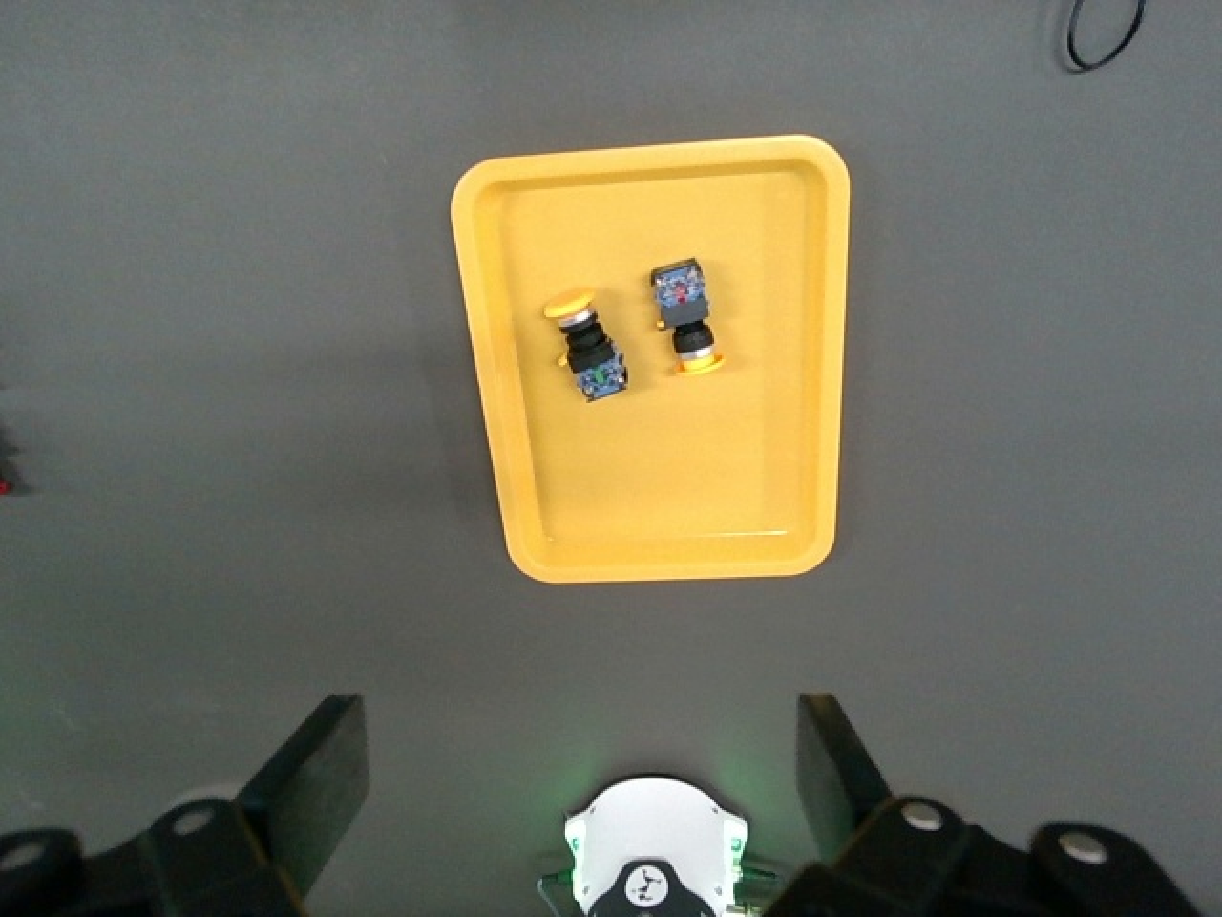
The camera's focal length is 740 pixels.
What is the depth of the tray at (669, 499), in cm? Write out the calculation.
Real span ≈ 33.5 cm
Opposite edges: (648, 147), (664, 580)
Span in the image = √((664 − 648)² + (580 − 147)²) = 433 px
Distance = focal length × real span / span in the image = 740 × 33.5 / 433 = 57.3 cm
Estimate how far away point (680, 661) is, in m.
0.688
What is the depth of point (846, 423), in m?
0.578
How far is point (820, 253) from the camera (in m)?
0.505
